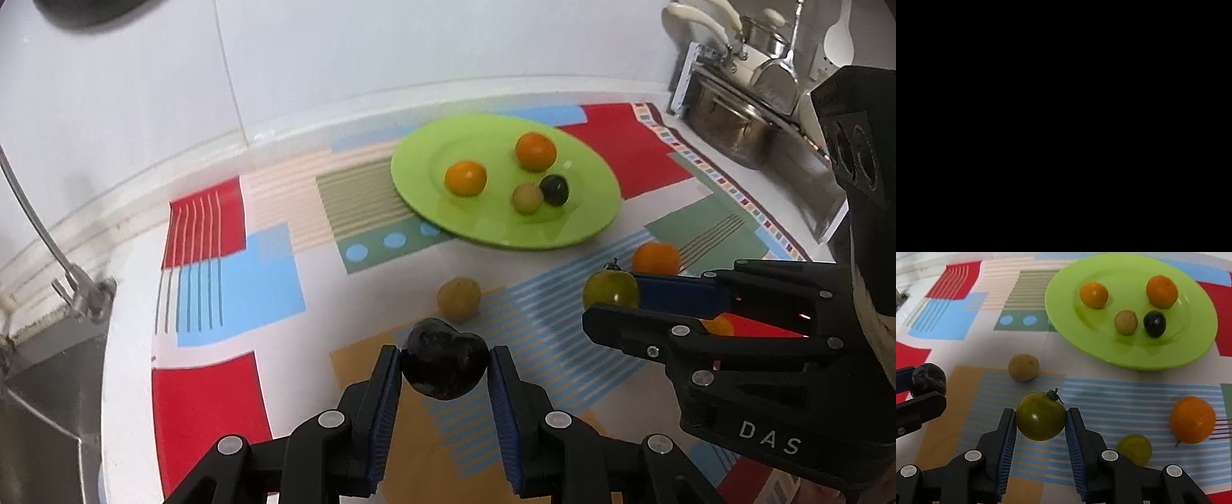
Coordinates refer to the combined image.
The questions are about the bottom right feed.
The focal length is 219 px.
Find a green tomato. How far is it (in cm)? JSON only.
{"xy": [1041, 420], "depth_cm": 11.0}
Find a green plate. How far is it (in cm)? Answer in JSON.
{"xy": [1194, 345], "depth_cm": 18.6}
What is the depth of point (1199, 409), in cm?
12.9
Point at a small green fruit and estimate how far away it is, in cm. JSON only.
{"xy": [1134, 448], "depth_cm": 13.6}
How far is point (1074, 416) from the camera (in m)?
0.108
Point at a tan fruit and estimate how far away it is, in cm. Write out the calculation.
Pixel: (1023, 367)
Opposite edges: (1008, 368), (1039, 368)
Apparent size = 1039 − 1008 = 31 px
Actual size ≈ 3.0 cm
Depth = focal length × actual size / apparent size = 219 × 3.0 / 31 = 21.2 cm
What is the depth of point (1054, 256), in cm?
33.1
